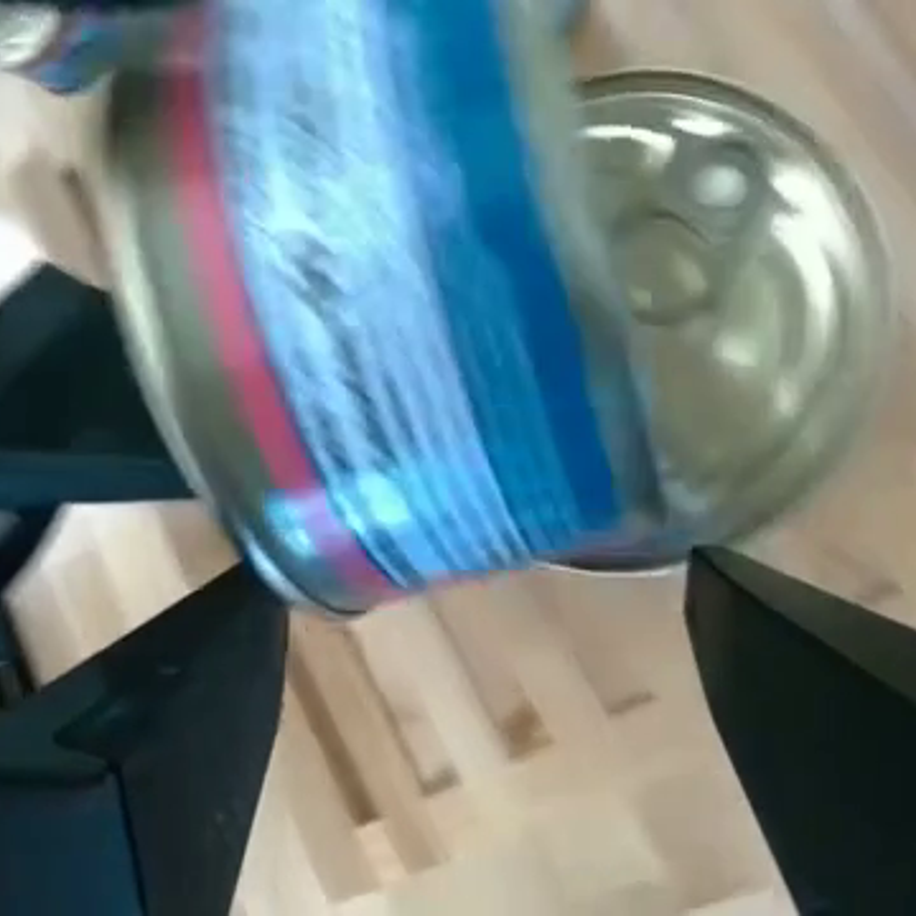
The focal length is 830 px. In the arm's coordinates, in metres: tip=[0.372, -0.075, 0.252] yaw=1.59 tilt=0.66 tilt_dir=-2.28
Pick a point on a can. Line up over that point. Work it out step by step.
Can: pixel (286, 334)
Going straight down, the gripper lands at: (651, 562)
Gap right in the picture ≈ -0.006 m
Gap up in the picture ≈ 0.029 m
Picture right, in the arm's axes = (cos(yaw), sin(yaw)) = (cos(1.59), sin(1.59)) = (-0.019, 1.000)
Picture up, in the arm's axes = (-sin(yaw), cos(yaw)) = (-1.000, -0.019)
Move = gap right × picture right + gap up × picture up = -0.006 × (-0.019, 1.000) + 0.029 × (-1.000, -0.019) = (-0.029, -0.007) m
New position = tip + move = (0.372, -0.075) + (-0.029, -0.007) = (0.343, -0.082) m
Distance to move = √((-0.029)² + (-0.007)²) = 0.030 m
Lined up before moving (within 0.02 m)? 0.030 ≥ 0.02, so no
